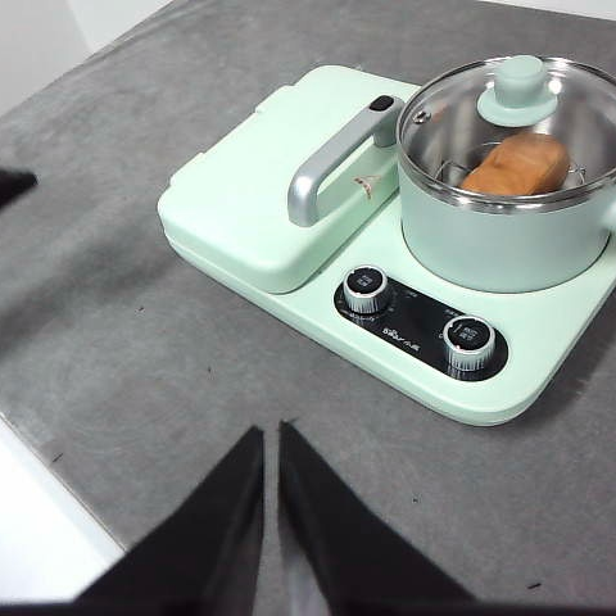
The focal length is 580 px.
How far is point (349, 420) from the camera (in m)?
0.45
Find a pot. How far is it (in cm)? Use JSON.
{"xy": [487, 243], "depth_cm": 38.9}
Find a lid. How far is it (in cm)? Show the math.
Position in the image: (487, 102)
Opposite edges: (521, 55), (521, 211)
Size in the image = 211 - 55 = 156 px
Actual size ~ 10.4 cm
Distance from the camera = focal length * actual size / size in the image = 580 * 10.4 / 156 = 38.7 cm
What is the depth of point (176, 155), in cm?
71.7
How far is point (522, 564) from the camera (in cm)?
36.3
